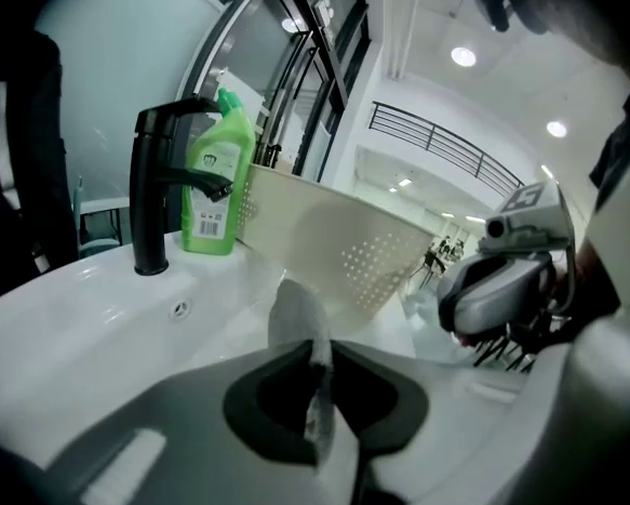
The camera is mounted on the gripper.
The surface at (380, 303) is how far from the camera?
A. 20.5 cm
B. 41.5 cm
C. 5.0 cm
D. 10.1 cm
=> A. 20.5 cm
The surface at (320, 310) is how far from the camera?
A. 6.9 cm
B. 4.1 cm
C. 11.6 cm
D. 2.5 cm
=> C. 11.6 cm
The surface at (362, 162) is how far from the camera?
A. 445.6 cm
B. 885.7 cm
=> A. 445.6 cm
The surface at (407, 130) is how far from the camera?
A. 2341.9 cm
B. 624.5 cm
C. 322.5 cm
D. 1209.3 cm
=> C. 322.5 cm
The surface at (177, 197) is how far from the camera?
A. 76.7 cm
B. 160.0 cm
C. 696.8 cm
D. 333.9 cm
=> A. 76.7 cm
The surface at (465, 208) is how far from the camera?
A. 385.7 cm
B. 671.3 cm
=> A. 385.7 cm
